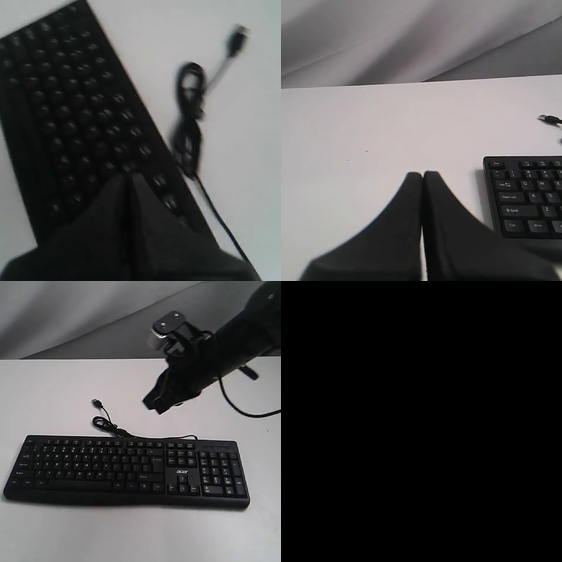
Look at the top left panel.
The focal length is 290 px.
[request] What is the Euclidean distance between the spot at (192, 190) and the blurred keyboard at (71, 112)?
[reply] approx. 13.7 centimeters
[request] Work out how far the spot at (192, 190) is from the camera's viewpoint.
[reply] approx. 26.5 centimeters
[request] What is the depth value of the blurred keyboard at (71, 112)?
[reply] approx. 28.3 centimeters
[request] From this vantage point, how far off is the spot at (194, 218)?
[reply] approx. 24.2 centimeters
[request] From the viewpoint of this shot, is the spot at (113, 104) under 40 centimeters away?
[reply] yes
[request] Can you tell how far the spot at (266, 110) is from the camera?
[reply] approx. 28.4 centimeters
